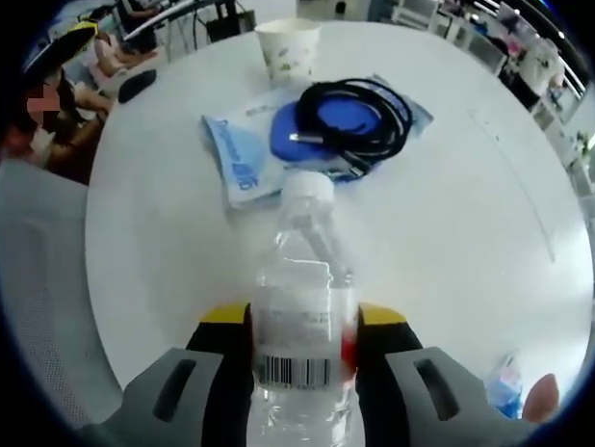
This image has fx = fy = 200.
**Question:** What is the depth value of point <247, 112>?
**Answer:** approx. 17.6 cm

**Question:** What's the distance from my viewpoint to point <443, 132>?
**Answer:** approx. 18.2 cm

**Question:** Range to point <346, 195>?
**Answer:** approx. 15.3 cm

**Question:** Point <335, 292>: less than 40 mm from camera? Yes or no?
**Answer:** no

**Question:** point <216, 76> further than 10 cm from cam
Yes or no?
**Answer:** yes

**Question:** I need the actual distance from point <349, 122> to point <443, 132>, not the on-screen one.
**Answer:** approx. 13.3 cm

